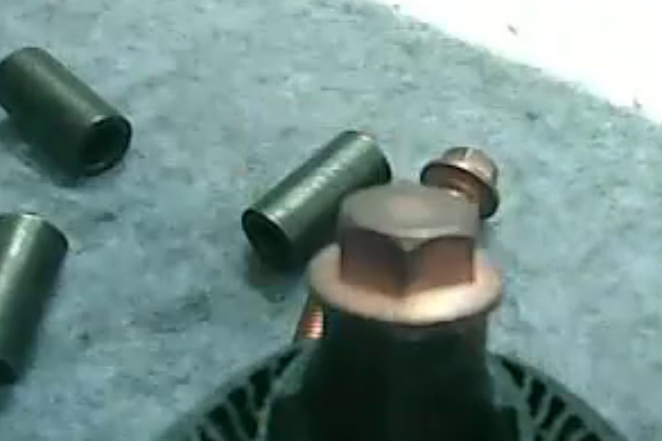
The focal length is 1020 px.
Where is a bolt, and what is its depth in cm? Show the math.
Position in the image: (462, 170)
Edge pixels: (438, 159), (499, 194)
Apparent span = √((499 - 438)² + (194 - 159)²) = 70 px
Real span ≈ 1.7 cm
Distance from the camera = focal length · real span / apparent span = 1020 · 1.7 / 70 = 24.8 cm
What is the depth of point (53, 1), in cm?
28.8
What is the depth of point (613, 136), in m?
0.275
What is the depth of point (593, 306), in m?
0.238
